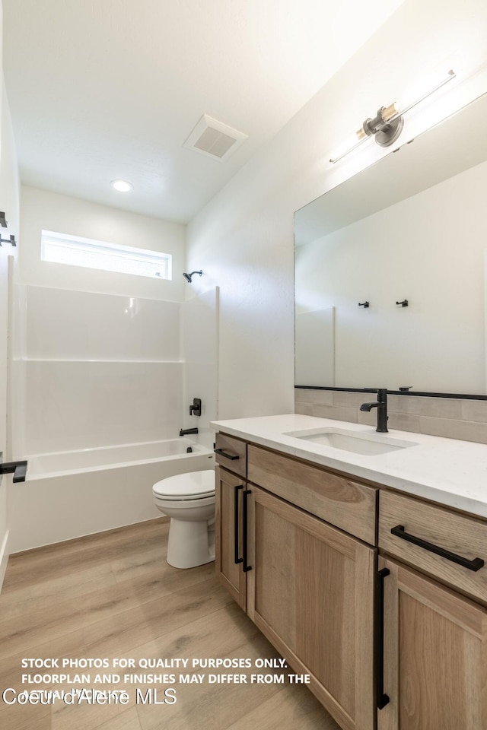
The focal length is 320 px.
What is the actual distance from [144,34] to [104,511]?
278 cm

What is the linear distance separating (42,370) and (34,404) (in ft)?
0.94

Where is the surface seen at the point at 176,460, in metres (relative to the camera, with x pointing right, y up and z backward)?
(-0.55, -0.78, -2.66)

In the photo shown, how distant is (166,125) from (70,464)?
2677 mm

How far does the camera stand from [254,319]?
7.59 feet

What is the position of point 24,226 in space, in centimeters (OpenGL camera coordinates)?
(-187, 119, -277)

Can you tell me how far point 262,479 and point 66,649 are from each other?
3.54 feet

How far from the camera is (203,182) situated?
2705mm

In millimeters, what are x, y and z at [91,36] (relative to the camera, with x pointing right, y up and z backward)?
(-713, 1543, -1527)

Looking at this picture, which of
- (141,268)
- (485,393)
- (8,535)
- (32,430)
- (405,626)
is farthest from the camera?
(141,268)

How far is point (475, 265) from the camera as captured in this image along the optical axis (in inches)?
45.9

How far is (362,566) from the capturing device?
0.85 meters

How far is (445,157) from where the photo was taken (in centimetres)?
126

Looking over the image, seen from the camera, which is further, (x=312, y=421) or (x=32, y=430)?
(x=32, y=430)

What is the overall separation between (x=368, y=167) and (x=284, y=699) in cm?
216

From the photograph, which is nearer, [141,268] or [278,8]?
[278,8]

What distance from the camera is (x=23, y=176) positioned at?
2.65 metres

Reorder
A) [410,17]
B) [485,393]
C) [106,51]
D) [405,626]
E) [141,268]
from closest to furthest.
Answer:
[405,626], [485,393], [410,17], [106,51], [141,268]

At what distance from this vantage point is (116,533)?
91.5 inches

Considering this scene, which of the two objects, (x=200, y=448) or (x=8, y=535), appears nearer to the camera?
(x=8, y=535)

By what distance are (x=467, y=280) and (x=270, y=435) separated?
3.04 feet

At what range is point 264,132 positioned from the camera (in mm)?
2117

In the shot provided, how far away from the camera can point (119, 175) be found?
2.62 meters
